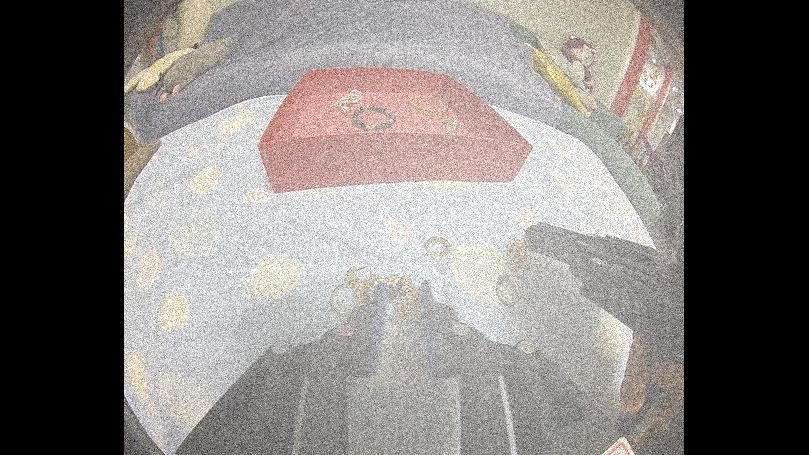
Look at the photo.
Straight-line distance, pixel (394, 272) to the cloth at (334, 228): 4.9 cm.
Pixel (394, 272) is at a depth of 13.6 cm.
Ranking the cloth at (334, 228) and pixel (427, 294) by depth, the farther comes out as the cloth at (334, 228).
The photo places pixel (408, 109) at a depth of 28.1 cm.
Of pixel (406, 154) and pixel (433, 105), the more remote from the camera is pixel (433, 105).
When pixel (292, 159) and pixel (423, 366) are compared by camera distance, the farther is pixel (292, 159).
